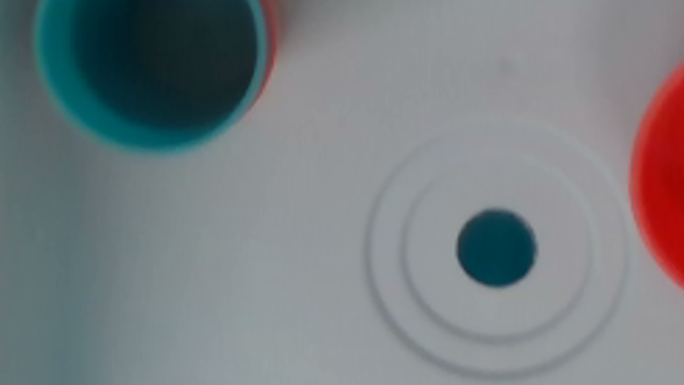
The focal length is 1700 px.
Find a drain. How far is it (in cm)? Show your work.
Position in the image: (501, 224)
Edge pixels: (369, 249), (623, 249)
Size in the image = 623 - 369 = 254 px
Actual size ≈ 5.7 cm
Depth = focal length · actual size / size in the image = 1700 · 5.7 / 254 = 38.1 cm
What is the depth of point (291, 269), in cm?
38.2
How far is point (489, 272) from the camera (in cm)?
38.2
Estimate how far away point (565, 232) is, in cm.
37.9
